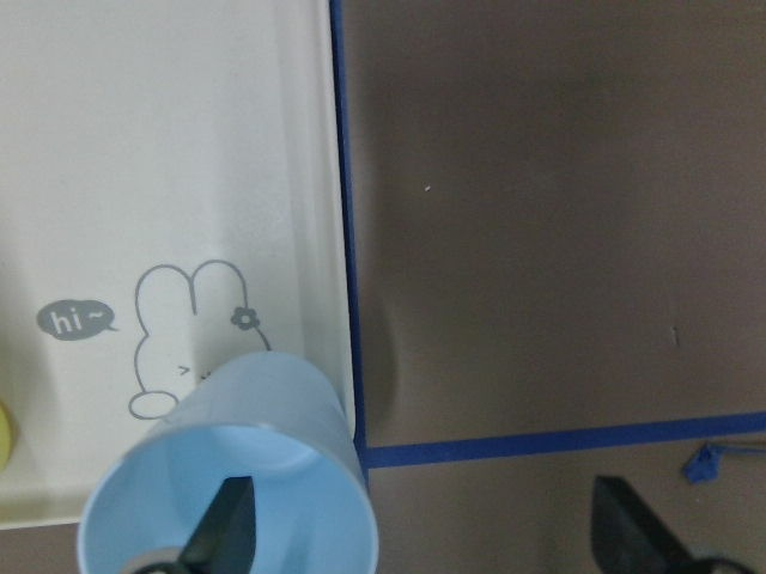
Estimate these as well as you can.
Which direction, left or right, aligns the end effector with the cup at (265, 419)?
left
Which way, up or down in the wrist camera picture, should the jaws move so they point straight at the cup?
up
